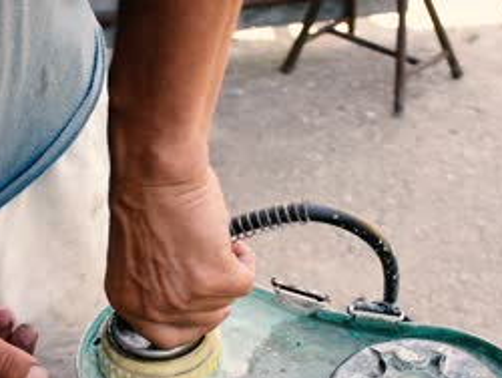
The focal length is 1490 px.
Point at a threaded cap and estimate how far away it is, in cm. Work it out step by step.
Position in the image: (159, 368)
Edge pixels: (101, 370), (219, 364)
Span in pixels = √((219 - 101)² + (370 - 364)²) = 118 px
Physical span ≈ 9.2 cm
Distance from the camera = focal length × physical span / span in pixels = 1490 × 9.2 / 118 = 116.2 cm
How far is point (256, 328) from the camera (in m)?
1.240
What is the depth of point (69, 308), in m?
1.364
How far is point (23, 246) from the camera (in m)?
1.327
